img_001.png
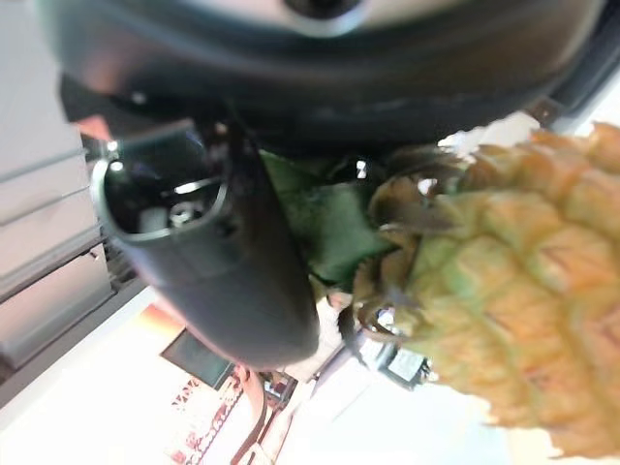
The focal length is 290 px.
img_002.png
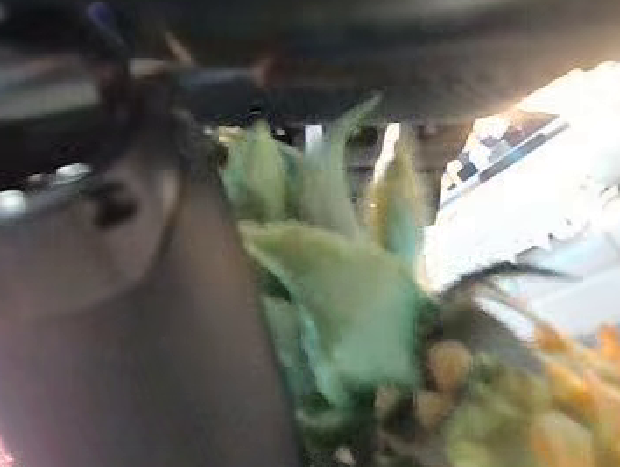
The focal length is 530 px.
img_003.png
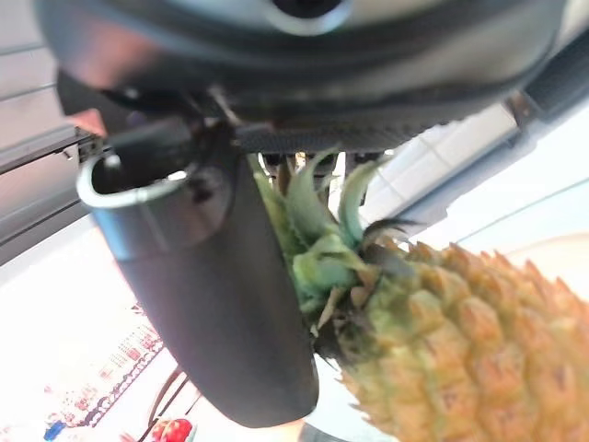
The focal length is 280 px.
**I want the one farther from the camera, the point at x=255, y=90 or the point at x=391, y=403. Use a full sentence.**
Of the two, the point at x=255, y=90 and the point at x=391, y=403, the farther is the point at x=391, y=403.

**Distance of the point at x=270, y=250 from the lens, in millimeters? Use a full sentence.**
The point at x=270, y=250 sits 73 mm from the camera.

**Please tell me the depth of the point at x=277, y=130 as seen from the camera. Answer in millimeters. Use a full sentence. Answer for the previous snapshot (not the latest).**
The scene depth at the point at x=277, y=130 is 78 mm.

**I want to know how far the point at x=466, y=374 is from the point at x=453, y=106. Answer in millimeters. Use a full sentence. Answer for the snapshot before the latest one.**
The estimated distance from the point at x=453, y=106 to the point at x=466, y=374 is 43 mm.

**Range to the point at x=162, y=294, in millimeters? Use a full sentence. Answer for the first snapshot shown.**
Measured from the camera, the point at x=162, y=294 is 65 mm away.

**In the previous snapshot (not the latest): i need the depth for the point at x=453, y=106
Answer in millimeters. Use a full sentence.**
From where the picture was taken, the point at x=453, y=106 is about 62 mm away.

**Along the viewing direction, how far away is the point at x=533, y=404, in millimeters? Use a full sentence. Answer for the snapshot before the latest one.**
The point at x=533, y=404 has a depth from the camera of 78 mm.

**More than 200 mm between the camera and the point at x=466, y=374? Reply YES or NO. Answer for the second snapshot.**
NO

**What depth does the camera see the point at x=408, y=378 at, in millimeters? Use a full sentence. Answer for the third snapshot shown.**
The distance between the lens and the point at x=408, y=378 is 90 mm.

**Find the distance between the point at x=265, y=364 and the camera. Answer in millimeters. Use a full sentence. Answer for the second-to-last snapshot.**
The z-distance from the camera to the point at x=265, y=364 is 68 mm.

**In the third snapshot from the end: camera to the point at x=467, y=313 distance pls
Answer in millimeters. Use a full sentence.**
The camera is separated from the point at x=467, y=313 by 74 mm.

